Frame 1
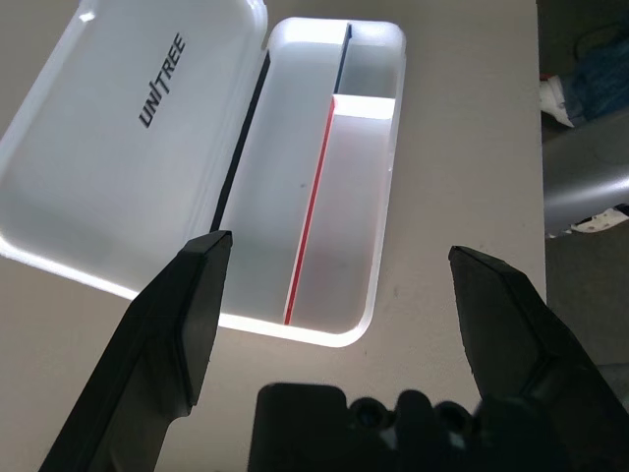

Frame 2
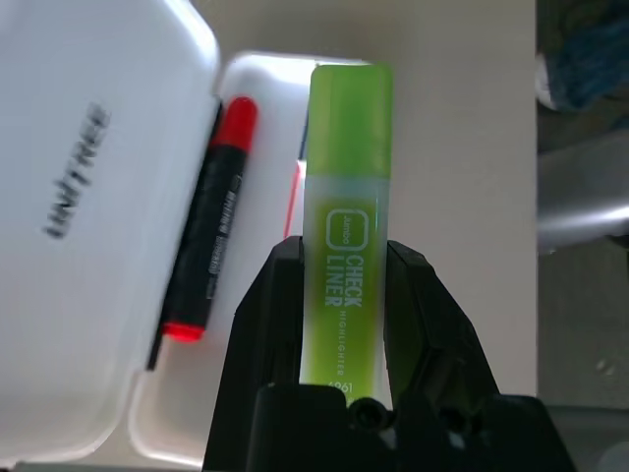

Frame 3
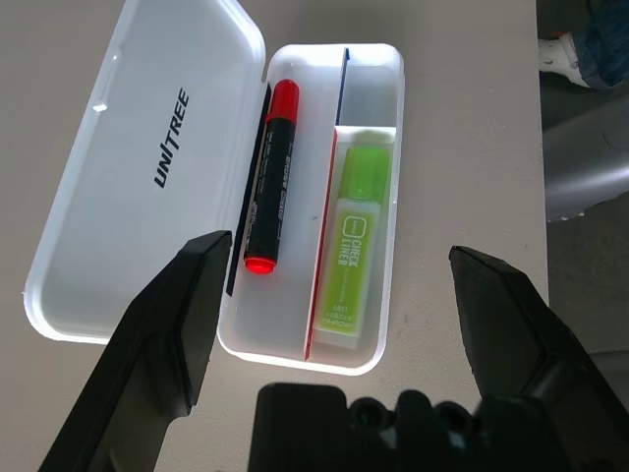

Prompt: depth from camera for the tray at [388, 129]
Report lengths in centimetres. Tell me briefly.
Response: The tray at [388, 129] sits about 22.6 cm away.

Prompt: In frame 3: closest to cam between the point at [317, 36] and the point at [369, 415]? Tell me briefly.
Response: The point at [369, 415] is closest.

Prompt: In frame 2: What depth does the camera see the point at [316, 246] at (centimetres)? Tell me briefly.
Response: Approximately 11.0 cm.

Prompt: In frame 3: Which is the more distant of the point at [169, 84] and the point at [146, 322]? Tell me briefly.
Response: The point at [169, 84] is deeper.

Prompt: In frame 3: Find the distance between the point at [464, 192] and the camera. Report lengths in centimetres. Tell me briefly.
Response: Around 22.0 cm.

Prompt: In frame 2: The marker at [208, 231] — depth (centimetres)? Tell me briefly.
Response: The marker at [208, 231] sits about 17.8 cm away.

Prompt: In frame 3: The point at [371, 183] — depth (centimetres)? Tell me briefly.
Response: The depth is 21.5 cm.

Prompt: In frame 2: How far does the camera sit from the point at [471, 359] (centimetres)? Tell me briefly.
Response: The depth is 7.8 cm.

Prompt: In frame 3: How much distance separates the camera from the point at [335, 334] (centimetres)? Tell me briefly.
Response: 19.9 cm, roughly.

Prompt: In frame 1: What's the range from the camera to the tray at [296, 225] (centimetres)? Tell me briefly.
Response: Somewhere near 20.7 cm.

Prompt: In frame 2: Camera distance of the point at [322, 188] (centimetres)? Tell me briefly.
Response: 10.9 cm from the camera.

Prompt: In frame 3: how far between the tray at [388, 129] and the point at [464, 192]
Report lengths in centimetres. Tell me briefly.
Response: Around 5.6 cm, point to point.

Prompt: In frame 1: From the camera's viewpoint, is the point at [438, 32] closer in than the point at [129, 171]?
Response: Nope.

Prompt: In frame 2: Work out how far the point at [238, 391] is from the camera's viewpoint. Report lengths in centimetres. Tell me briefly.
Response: About 6.8 cm from the camera.

